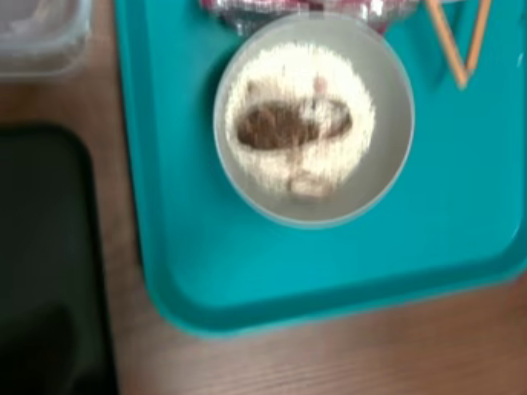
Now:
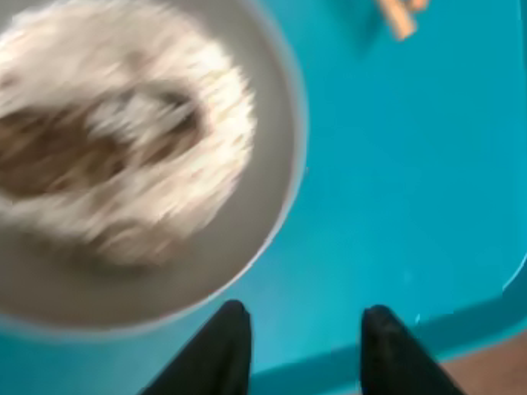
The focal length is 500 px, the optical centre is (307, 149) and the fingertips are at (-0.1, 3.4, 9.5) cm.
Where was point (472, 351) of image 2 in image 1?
[480, 285]
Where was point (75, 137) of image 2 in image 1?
[290, 119]
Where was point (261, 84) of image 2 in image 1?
[381, 102]
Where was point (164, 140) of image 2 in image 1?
[335, 126]
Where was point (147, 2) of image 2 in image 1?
[327, 50]
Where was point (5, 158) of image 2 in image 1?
[250, 128]
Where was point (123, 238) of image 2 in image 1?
[301, 179]
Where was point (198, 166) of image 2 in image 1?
[342, 144]
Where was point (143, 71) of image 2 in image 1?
[323, 87]
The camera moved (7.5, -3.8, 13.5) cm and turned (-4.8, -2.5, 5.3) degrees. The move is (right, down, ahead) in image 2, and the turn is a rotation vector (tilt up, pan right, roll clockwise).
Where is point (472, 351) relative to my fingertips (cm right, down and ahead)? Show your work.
Match in image 1: (480, 285)
Lens distortion: small
With the camera's turn undone = (480, 285) rotated by (4.8, 2.5, -5.3) degrees = (511, 225)
Shift in y = 225 − 351 = -126 px
Pixels from centre = 225 − 149 = 76 px
Depth = (focal length × move down − pixels from centre × move ahead) / shift = (500 × (-3.8) − 76 × 13.5) / (-126) = (-1900 − 1026) / (-126) = -2926 / (-126) = 23.2 cm
Right of the camera = (x − centre x) × depth / focal length = (472 − 307) × 23.2 / 500 = 7.7 cm
Down from the camera = (y − centre y) × depth / focal length = (351 − 149) × 23.2 / 500 = 9.4 cm
From the fingertips = (right, down, depth) − fingertips = (7.7, 9.4, 23.2) − (-0.1, 3.4, 9.5) = (7.8, 6.0, 13.7) cm
If I closed now, would that point be between the fingertips? no
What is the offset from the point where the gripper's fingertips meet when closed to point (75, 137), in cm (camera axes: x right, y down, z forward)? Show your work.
Match in image 1: (290, 119)
Lens distortion: small
With the camera's turn undone = (290, 119) rotated by (4.8, 2.5, -5.3) degrees = (307, 77)
Shift in x = 307 − 75 = 232 px
Pixels from centre = 307 − 307 = 0 px
Depth = (focal length × move right − pixels from centre × move ahead) / shift = (500 × 7.5 − 0 × 13.5) / 232 = (3750 − 0) / 232 = 3750 / 232 = 16.2 cm
Right of the camera = (x − centre x) × depth / focal length = (75 − 307) × 16.2 / 500 = -7.5 cm
Down from the camera = (y − centre y) × depth / focal length = (137 − 149) × 16.2 / 500 = -0.4 cm
From the fingertips = (right, down, depth) − fingertips = (-7.5, -0.4, 16.2) − (-0.1, 3.4, 9.5) = (-7.4, -3.8, 6.7) cm
If I closed now, would that point be between the fingertips? no
